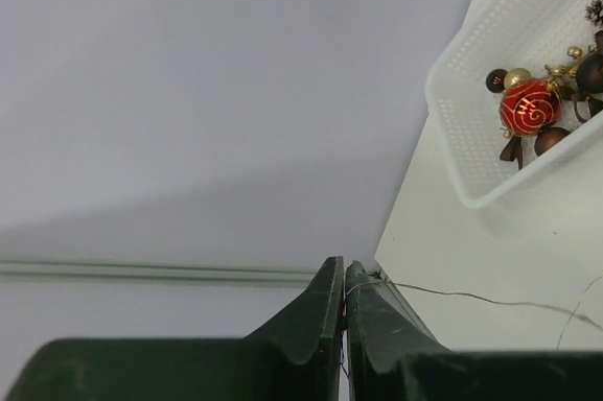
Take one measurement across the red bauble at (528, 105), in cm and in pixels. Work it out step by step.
True size ≈ 6.3 cm
Edges: (516, 85), (541, 126)
Apparent size = sqrt((541 - 516)^2 + (126 - 85)^2) = 48 px
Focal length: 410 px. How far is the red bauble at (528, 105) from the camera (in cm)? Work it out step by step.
Distance = focal length * true size / apparent size = 410 * 6.3 / 48 = 53.8 cm
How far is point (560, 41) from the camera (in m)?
0.561
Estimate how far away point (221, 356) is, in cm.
3.3
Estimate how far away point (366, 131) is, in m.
0.802
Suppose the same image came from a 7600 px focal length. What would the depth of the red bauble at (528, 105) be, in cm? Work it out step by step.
Distance = focal length * true size / apparent size = 7600 * 6.3 / 48 = 997.5 cm
